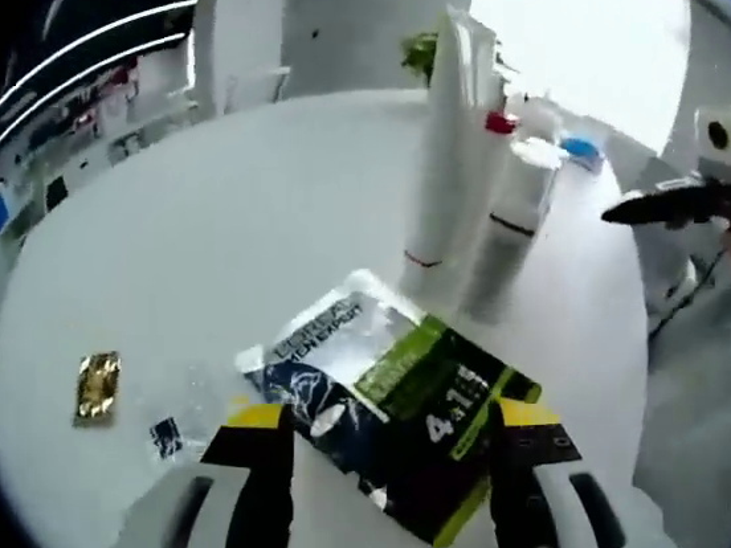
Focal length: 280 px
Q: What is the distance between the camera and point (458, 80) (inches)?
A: 4.1 in
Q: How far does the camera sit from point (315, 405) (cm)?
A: 14.3 cm
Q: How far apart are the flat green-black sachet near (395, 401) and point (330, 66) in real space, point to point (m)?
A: 3.008 m
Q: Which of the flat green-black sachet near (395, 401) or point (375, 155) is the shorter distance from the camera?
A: The flat green-black sachet near (395, 401)
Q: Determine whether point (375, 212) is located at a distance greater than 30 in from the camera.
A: No
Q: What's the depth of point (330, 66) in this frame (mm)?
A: 2225 mm
